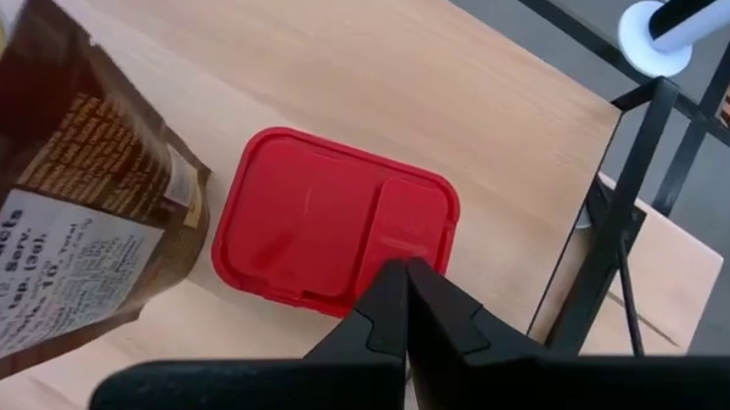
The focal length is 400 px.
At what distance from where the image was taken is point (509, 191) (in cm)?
20.8

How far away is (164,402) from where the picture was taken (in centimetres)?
3.6

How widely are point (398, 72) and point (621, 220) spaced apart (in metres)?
0.131

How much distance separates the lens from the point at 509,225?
205mm

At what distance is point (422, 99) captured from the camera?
0.686 ft

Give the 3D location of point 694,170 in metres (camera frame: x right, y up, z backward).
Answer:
(1.192, 0.123, -1.408)

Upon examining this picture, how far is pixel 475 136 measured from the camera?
210mm

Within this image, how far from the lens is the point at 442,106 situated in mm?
210

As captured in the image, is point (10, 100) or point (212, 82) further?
point (212, 82)

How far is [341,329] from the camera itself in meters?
0.066

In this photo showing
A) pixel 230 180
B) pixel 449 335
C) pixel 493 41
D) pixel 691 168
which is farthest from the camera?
pixel 691 168

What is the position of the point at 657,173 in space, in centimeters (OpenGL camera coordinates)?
(103.8, 11.2, -138.1)

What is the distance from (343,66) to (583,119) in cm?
13.7

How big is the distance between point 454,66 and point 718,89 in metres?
1.843

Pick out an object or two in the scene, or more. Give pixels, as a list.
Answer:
- black end post (615,252)
- red tin (335,224)

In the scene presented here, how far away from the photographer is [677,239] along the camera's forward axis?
1.261 feet

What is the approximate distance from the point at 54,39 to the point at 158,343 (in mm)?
287

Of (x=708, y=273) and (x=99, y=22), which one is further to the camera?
(x=708, y=273)
